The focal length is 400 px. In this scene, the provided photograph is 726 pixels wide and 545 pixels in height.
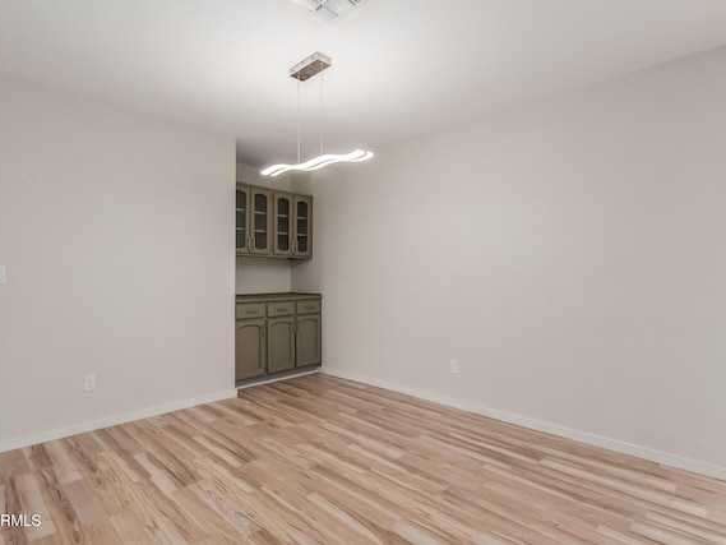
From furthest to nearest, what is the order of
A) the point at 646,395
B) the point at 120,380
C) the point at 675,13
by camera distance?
the point at 120,380 → the point at 646,395 → the point at 675,13

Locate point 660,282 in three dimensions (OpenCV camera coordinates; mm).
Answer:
(1983, 68, 2689)

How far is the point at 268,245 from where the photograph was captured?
4636 mm

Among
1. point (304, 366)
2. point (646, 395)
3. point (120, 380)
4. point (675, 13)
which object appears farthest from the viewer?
point (304, 366)

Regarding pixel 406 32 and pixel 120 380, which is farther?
pixel 120 380

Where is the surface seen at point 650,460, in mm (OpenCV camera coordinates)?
(1908, 1248, 2679)

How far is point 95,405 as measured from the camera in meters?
3.17

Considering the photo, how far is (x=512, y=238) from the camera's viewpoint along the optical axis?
341cm

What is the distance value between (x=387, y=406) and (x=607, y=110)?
3.00m

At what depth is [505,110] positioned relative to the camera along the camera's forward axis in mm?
3444

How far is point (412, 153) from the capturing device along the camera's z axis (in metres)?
4.13

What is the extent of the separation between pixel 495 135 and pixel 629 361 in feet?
6.80

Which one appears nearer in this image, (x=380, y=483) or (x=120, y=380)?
(x=380, y=483)

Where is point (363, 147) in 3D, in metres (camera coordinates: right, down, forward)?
(0.00, -1.40, 4.47)

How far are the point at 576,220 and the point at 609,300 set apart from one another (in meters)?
0.64

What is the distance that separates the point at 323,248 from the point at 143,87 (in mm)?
2612

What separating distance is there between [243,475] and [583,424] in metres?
2.45

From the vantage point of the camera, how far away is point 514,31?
233 centimetres

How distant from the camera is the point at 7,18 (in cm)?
218

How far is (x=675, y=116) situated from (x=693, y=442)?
6.87ft

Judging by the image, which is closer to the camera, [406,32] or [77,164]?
[406,32]

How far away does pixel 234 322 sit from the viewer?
4.13 metres

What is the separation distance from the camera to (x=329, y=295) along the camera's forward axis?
4.98 meters
